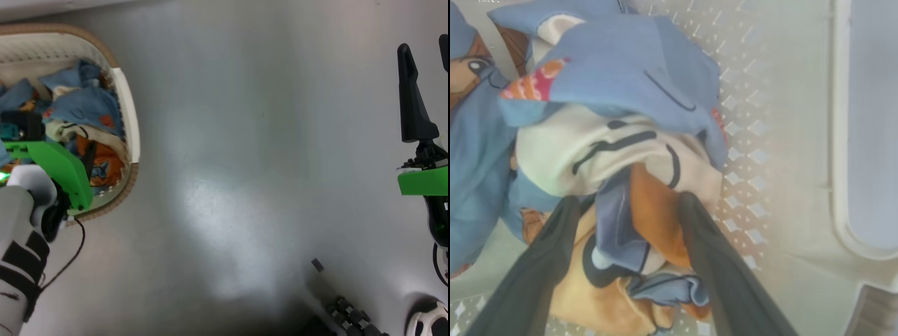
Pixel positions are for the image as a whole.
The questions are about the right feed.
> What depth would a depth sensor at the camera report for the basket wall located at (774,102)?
10.1 cm
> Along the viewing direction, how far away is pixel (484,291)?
15.4 cm
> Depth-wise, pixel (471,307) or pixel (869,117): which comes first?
pixel (471,307)
